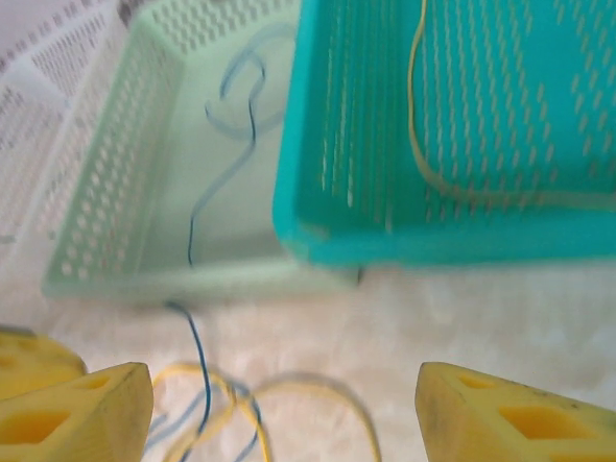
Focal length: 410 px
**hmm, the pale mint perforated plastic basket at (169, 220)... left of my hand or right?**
left

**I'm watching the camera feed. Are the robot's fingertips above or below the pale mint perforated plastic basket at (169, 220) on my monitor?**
below

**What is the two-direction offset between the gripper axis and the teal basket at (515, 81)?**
15.6 cm right, 4.2 cm up

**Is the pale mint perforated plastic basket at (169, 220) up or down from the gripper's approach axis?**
down

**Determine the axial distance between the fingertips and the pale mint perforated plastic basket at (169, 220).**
30.1 cm

